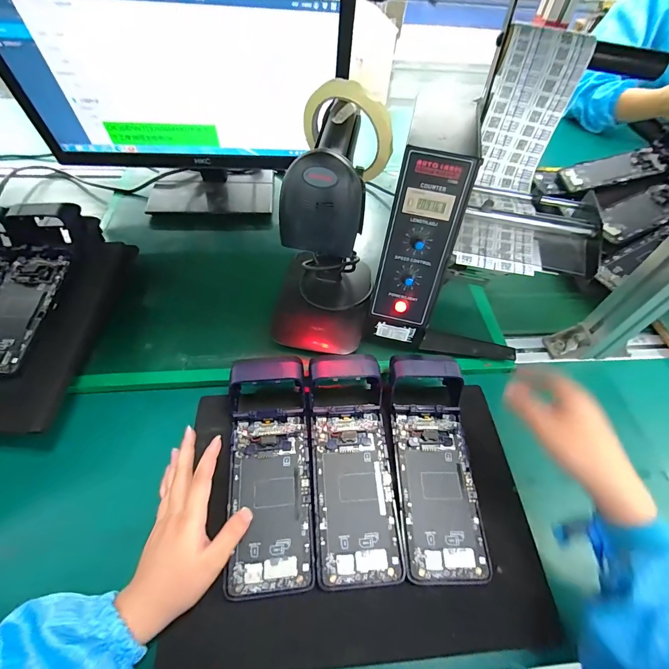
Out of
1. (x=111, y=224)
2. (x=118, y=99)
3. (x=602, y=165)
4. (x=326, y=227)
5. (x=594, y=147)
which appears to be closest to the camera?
(x=326, y=227)

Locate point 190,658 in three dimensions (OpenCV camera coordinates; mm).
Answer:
(-120, 270, 293)

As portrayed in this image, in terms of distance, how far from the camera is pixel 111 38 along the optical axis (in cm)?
44.3

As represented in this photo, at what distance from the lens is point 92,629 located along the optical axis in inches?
9.99

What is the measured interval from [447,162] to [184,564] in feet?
1.381

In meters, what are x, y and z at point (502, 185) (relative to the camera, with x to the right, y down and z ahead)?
(0.202, -0.178, 0.421)

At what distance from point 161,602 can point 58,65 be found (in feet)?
2.024

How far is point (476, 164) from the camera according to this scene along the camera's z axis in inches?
12.99

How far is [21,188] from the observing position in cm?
63.9

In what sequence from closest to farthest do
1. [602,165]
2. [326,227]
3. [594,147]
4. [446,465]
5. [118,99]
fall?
[326,227], [446,465], [118,99], [602,165], [594,147]

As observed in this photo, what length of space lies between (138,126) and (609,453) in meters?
0.697

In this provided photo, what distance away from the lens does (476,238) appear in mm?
387

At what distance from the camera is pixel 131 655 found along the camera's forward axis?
0.843 ft

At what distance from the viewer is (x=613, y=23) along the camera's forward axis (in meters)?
0.911

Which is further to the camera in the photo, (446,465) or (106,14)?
(106,14)

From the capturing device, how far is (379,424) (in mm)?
395

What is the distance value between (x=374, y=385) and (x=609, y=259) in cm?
45.3

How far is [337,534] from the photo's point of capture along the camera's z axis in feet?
1.093

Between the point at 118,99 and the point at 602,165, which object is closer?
the point at 118,99

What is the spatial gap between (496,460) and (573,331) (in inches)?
8.98

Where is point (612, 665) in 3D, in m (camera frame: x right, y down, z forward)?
(0.200, 0.238, 0.253)

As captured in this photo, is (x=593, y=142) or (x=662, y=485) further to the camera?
(x=593, y=142)

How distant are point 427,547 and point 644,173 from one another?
0.755 meters
